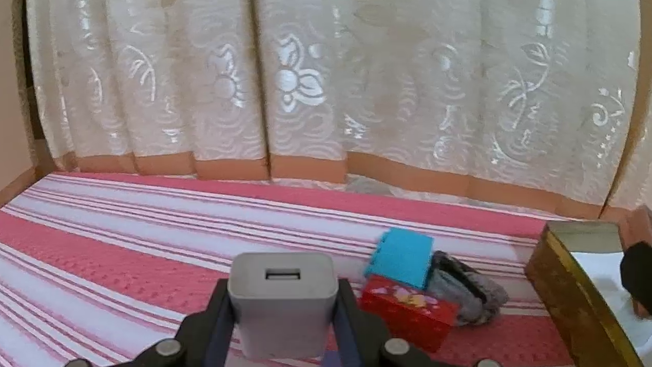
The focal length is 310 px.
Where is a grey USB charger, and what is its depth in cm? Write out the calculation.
Pixel: (284, 309)
Edge pixels: (232, 305), (334, 305)
Size in the image = 334 − 232 = 102 px
Actual size ≈ 3.5 cm
Depth = focal length × actual size / size in the image = 310 × 3.5 / 102 = 10.6 cm
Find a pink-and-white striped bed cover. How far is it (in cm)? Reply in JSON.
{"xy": [85, 268], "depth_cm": 24.3}
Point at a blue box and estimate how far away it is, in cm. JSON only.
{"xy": [402, 257], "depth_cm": 21.5}
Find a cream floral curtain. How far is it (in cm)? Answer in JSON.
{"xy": [291, 37], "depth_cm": 27.0}
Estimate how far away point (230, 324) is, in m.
0.104
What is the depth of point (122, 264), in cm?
25.1
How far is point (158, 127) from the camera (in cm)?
37.1
